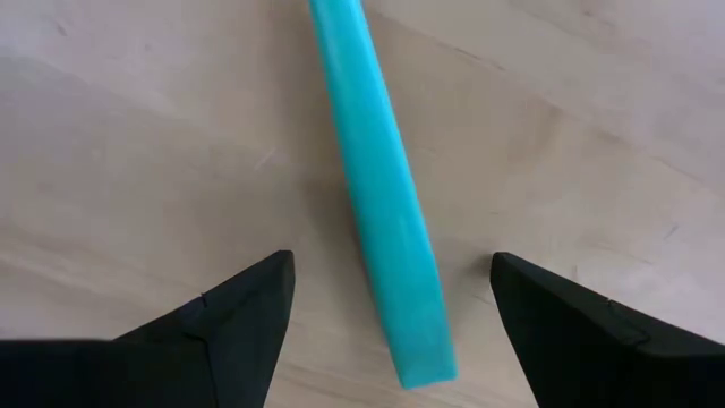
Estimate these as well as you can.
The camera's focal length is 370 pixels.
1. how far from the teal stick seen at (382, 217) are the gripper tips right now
Estimated at 0.025 m.
